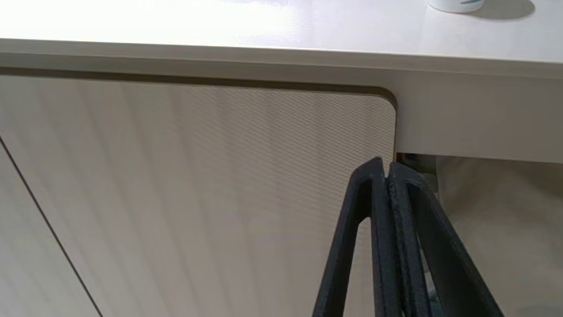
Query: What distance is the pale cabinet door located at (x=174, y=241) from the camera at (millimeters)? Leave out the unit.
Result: 628
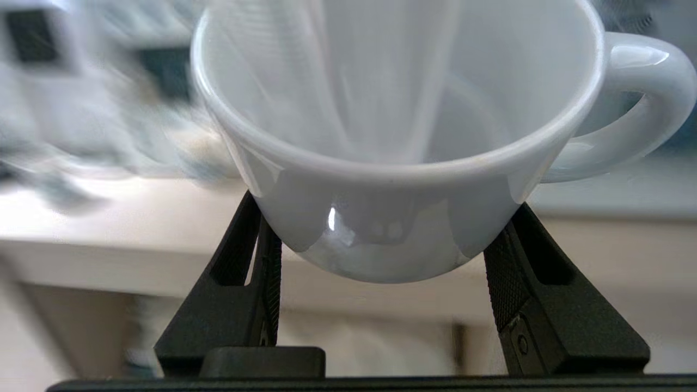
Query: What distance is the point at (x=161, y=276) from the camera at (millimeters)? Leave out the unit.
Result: 546
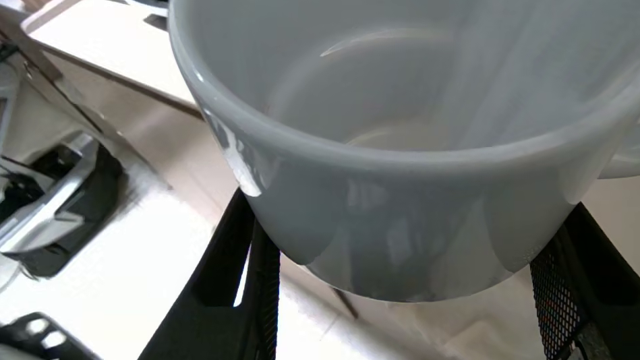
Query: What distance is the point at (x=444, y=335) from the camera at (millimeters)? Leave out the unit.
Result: 843
